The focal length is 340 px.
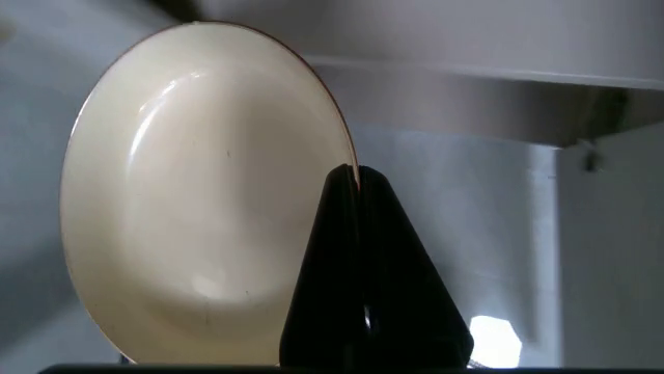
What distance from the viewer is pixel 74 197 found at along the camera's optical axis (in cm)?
16.0

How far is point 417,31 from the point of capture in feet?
0.828

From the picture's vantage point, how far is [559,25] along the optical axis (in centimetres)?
23.1

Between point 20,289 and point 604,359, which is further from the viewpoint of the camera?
point 20,289

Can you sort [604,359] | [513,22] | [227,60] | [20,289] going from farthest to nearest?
[20,289] → [604,359] → [513,22] → [227,60]

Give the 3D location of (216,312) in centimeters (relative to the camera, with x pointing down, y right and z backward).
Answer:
(6.1, -5.5, -16.3)

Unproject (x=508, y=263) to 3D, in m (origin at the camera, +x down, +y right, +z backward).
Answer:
(0.145, 0.330, -0.628)

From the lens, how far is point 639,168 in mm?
322

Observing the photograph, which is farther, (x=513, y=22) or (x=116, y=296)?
(x=513, y=22)

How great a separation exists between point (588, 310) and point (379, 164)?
1.305 feet

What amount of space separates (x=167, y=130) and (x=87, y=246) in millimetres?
66

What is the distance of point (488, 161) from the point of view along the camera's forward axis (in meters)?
0.630

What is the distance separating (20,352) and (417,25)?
82.2cm

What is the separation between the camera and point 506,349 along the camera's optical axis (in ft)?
2.099

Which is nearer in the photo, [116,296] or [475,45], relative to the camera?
[116,296]

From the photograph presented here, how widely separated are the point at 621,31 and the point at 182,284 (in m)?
0.307

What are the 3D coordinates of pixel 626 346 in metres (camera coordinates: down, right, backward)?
(0.172, 0.315, -0.361)

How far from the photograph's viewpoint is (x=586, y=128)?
43.3cm

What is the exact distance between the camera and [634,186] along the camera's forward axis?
32.7 centimetres

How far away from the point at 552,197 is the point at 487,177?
114mm

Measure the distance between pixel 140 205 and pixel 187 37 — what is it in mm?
85

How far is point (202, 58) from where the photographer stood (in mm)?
158

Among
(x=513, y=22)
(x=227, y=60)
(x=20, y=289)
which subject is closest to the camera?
(x=227, y=60)
